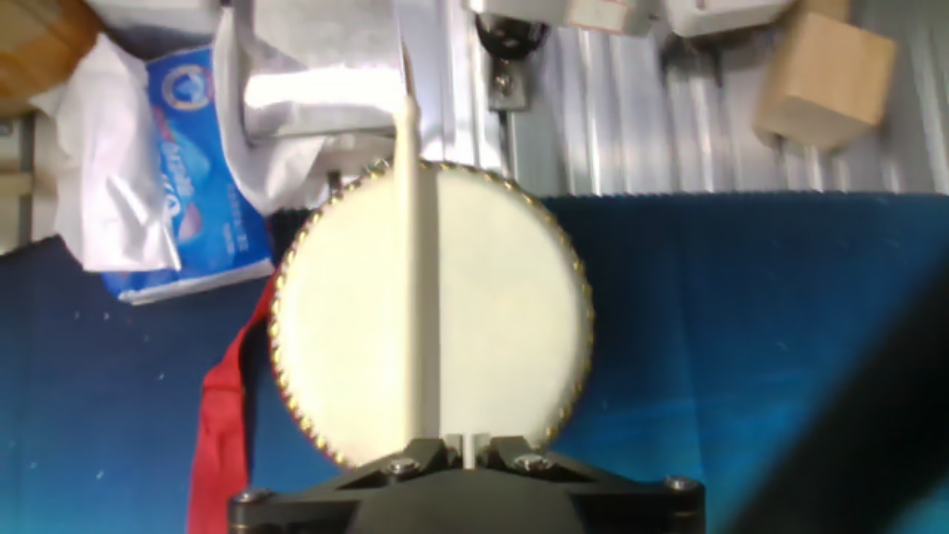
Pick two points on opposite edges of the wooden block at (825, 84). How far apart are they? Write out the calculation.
True span ≈ 8.0 cm
Endpoints: (768, 66), (885, 103)
Span in the image = √((885 − 768)² + (103 − 66)²) = 123 px
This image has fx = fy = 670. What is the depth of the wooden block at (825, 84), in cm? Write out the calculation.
Distance from the camera = focal length × true span ÷ span in the image = 670 × 8.0 ÷ 123 = 43.6 cm
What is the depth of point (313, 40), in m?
0.43
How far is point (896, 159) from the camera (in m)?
0.48
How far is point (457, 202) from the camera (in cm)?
34.3
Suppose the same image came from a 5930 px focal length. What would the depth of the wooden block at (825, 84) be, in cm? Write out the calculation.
Distance from the camera = focal length × true span ÷ span in the image = 5930 × 8.0 ÷ 123 = 385.7 cm
